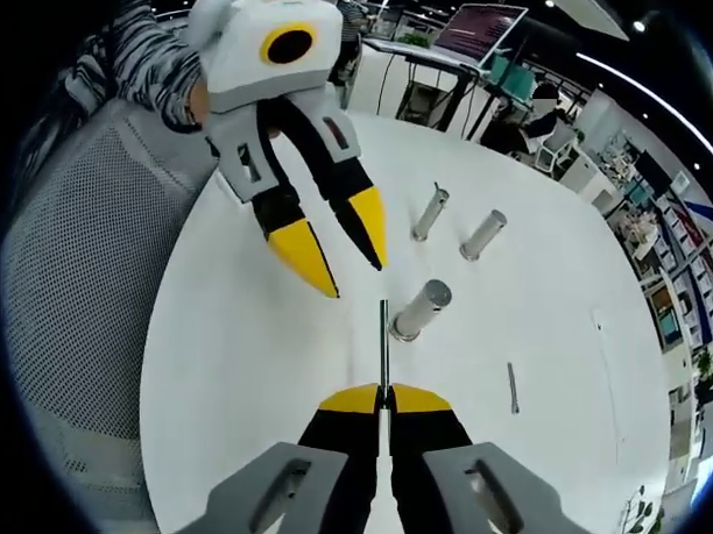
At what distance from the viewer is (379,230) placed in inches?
5.65

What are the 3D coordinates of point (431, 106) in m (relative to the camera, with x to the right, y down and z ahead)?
(0.731, -1.647, 2.044)

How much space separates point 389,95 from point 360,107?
0.253 metres

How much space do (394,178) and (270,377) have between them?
0.281m

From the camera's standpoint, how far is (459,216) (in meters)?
0.301

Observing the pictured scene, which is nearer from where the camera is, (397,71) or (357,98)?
(397,71)

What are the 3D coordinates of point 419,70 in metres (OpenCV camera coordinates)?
(0.443, -1.489, 1.374)

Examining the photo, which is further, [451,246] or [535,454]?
[451,246]

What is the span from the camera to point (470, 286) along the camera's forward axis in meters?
0.238

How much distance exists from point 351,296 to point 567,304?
0.315 m

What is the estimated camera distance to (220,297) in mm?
183

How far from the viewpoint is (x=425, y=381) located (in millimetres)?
174

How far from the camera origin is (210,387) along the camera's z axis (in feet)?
0.462

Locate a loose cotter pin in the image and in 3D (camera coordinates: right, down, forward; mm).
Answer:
(510, 389), at (144, 114, 178)

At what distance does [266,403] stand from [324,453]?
0.385ft

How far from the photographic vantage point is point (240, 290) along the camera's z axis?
0.622 feet

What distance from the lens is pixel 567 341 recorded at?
221 millimetres

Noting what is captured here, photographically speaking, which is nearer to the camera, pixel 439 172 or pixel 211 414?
pixel 211 414
